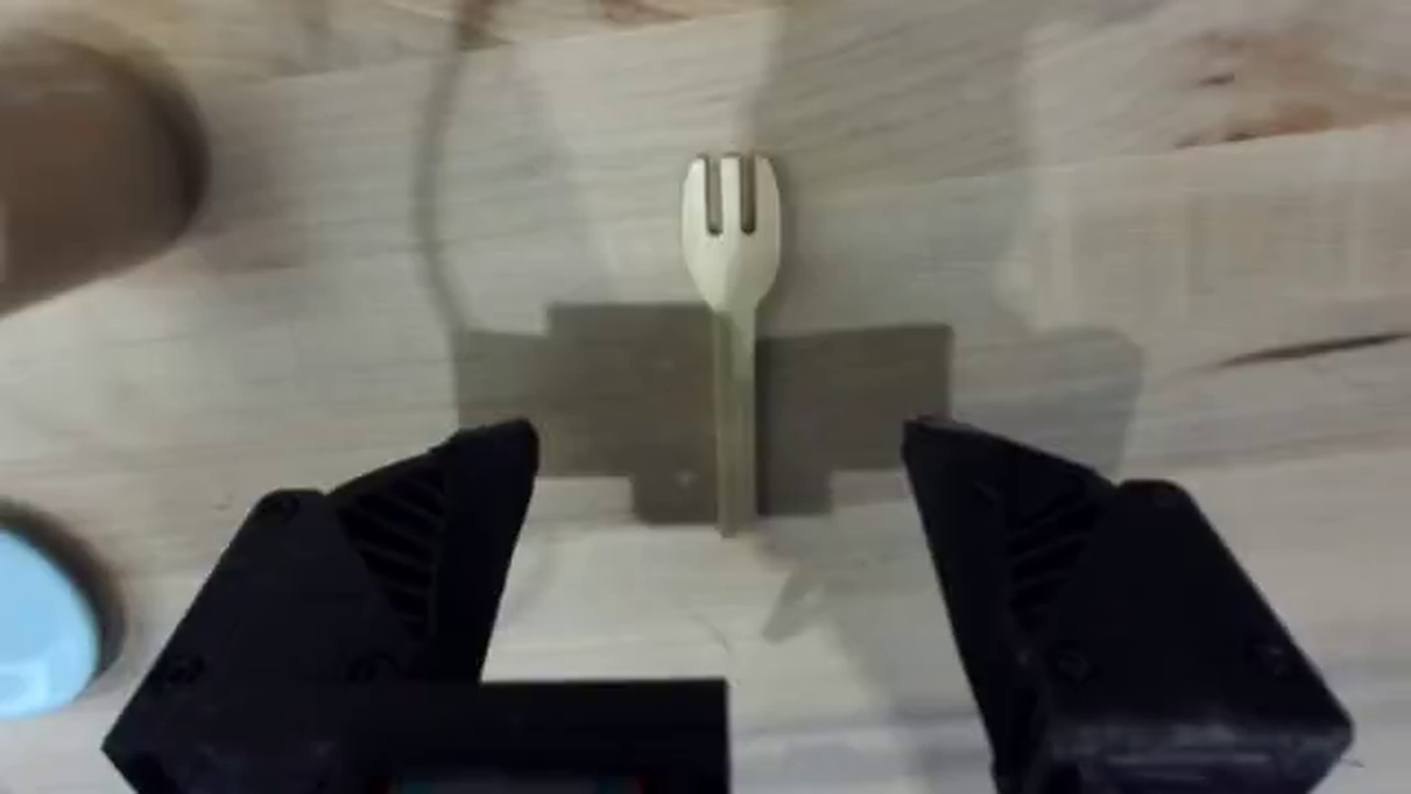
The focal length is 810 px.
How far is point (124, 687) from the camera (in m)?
0.271
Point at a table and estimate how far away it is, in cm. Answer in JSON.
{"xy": [1147, 243], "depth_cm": 20.8}
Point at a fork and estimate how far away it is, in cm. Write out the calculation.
Location: (730, 287)
Endpoints: (731, 153), (731, 532)
Size in pixels = 532 - 153 = 379 px
True size ≈ 10.8 cm
Distance from the camera = focal length · true size / size in pixels = 810 · 10.8 / 379 = 23.1 cm
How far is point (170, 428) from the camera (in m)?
0.234
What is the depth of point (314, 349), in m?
0.224
